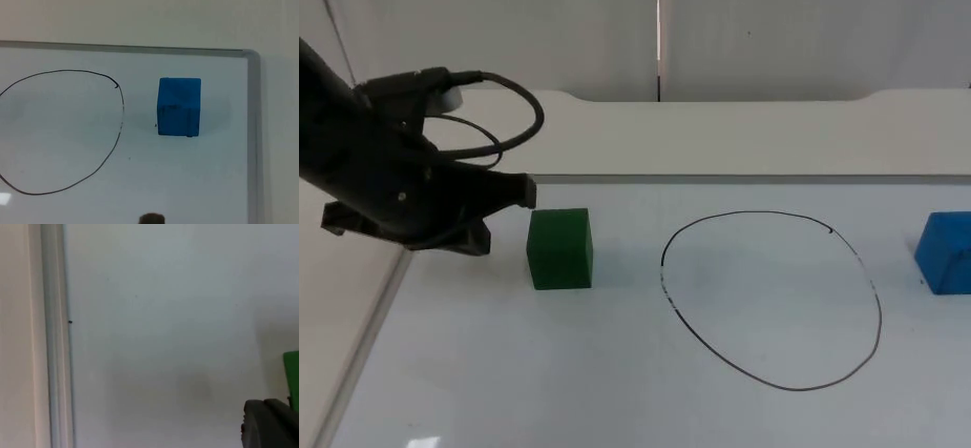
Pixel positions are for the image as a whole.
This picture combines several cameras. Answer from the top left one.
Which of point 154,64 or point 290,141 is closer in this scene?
point 290,141

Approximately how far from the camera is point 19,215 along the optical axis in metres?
0.42

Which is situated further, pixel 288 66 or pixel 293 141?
pixel 288 66

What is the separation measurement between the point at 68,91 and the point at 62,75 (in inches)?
1.39

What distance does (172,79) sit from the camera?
46.6 cm

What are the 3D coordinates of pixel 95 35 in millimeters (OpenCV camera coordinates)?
(-83, -117, 630)

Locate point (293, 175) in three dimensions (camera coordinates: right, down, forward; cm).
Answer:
(15.3, 6.8, 42.6)

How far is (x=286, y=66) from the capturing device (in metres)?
0.55

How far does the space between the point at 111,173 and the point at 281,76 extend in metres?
0.26

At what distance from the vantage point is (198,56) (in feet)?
1.87

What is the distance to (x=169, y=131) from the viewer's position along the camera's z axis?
469 millimetres

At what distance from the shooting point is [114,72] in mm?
561

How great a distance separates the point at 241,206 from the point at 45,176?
0.21 metres

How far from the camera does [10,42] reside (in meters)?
0.63

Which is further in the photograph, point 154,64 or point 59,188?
point 154,64

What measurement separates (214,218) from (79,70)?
28.8 centimetres

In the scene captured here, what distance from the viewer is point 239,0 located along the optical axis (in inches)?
26.20
